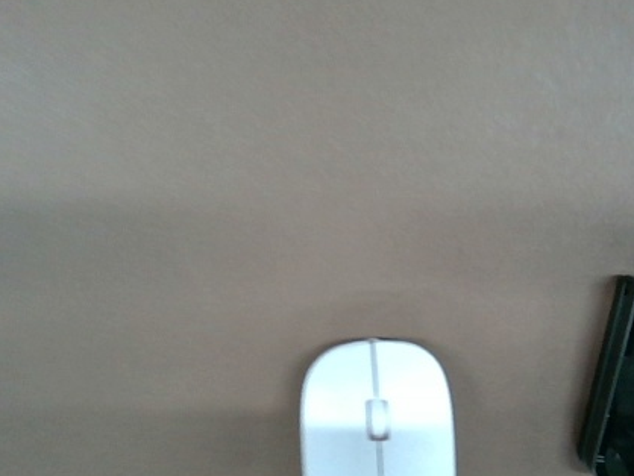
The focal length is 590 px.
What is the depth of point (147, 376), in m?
0.226
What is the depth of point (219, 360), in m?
0.226
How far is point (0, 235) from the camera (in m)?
0.210
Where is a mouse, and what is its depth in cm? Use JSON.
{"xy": [376, 396], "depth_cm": 21.2}
